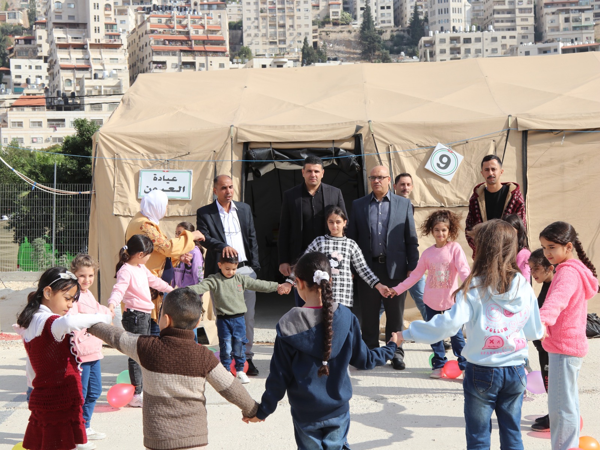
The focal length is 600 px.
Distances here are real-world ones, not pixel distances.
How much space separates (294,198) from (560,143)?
10.0ft

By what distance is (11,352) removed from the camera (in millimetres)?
6060

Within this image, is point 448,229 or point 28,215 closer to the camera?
point 448,229

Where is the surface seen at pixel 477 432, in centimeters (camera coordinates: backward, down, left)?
(-276, 96, -82)

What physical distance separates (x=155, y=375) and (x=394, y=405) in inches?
92.3

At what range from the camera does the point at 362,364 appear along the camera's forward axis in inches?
103

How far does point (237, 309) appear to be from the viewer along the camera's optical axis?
4.77 metres

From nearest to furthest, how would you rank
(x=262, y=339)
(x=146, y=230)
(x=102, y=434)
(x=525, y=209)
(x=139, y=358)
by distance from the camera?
(x=139, y=358)
(x=102, y=434)
(x=146, y=230)
(x=525, y=209)
(x=262, y=339)

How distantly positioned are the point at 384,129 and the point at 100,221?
3327mm

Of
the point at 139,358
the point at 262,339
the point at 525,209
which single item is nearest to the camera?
the point at 139,358

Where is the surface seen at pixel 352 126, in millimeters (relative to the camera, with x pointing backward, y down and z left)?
(-6504, -1072, -565)

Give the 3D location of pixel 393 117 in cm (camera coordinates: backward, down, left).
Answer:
(-659, -118, -102)

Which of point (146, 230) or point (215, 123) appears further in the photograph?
point (215, 123)

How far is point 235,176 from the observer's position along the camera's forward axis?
661 cm

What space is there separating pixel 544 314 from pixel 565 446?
0.72 metres

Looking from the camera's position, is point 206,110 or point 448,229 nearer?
point 448,229

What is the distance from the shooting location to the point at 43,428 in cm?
289

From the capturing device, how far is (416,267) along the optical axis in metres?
5.03

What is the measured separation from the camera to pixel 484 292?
279 cm

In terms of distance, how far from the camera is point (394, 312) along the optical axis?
5265 millimetres

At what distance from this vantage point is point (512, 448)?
9.03 feet

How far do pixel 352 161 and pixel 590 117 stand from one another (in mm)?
2528

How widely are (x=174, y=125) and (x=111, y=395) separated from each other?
3501 mm
